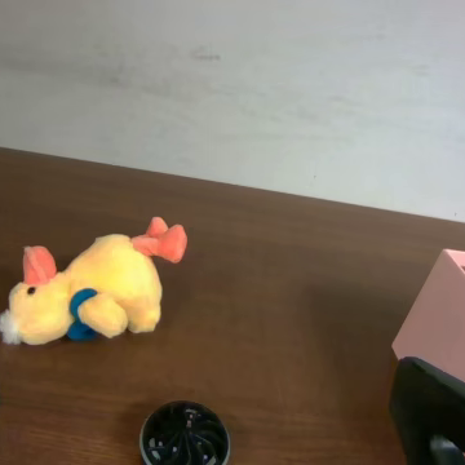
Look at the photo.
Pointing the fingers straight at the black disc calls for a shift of 0.006 m left and 0.136 m down.
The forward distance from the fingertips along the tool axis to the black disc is 0.091 m.
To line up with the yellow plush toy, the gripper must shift left.
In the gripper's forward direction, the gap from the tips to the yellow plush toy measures 0.176 m.
